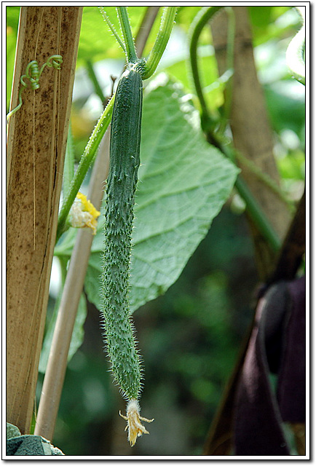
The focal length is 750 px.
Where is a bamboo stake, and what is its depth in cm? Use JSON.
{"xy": [75, 290], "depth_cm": 59.8}
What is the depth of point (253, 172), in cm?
85.0
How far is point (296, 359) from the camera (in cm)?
70.8
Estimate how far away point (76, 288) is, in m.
0.598
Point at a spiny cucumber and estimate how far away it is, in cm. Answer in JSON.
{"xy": [121, 242], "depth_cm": 46.8}
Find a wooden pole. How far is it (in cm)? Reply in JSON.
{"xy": [36, 193], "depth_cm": 51.3}
